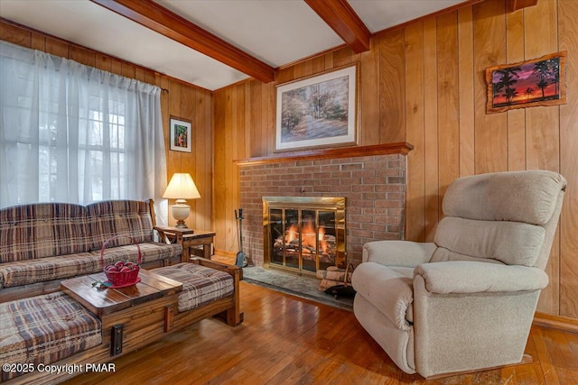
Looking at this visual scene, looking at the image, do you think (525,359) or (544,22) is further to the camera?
(544,22)

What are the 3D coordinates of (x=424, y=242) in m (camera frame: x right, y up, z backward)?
(1.12, -0.42, -2.31)

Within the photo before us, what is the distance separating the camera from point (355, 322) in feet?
6.79

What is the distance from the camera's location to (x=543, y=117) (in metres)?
2.04

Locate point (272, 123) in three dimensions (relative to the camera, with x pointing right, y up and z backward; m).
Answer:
(-0.21, 0.88, -3.55)

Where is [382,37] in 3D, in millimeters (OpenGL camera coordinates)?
(918, 1525, -2725)

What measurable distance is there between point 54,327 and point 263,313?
135 centimetres

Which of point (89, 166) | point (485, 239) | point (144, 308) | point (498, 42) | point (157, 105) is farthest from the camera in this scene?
point (157, 105)

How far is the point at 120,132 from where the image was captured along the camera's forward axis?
10.5 feet

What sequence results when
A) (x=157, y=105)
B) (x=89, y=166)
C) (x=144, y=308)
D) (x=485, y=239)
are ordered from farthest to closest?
(x=157, y=105)
(x=89, y=166)
(x=485, y=239)
(x=144, y=308)

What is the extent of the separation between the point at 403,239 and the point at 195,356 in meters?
1.88

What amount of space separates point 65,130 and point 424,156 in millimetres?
3449

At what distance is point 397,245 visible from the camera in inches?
81.8

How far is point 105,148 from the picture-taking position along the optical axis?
304 cm

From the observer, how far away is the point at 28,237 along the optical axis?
2271mm

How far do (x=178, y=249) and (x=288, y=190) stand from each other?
133 cm

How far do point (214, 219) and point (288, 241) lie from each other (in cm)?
153

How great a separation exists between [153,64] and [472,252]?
3.76 m

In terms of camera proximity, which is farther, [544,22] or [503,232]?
[544,22]

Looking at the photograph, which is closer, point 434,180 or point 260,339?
point 260,339

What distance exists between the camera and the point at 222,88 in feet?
13.5

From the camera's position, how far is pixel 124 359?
63.2 inches

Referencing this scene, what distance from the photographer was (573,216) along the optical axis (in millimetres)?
1957
